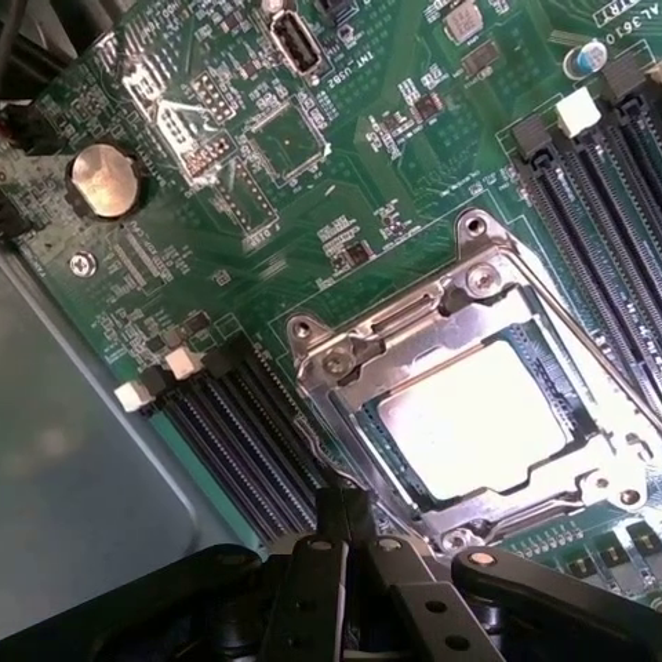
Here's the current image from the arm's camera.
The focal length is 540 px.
Looking at the image, the round silver coin battery is positioned relative to the cpu in this vertical direction: up.
Moving the round silver coin battery over to the cpu requires a horizontal shift in the frame to the right.
Carrying the round silver coin battery to the green motherboard at pixel (x=386, y=152) means a horizontal move to the right in the frame.
Sliding the green motherboard at pixel (x=386, y=152) over to the cpu would move it in the image in this vertical direction: down.
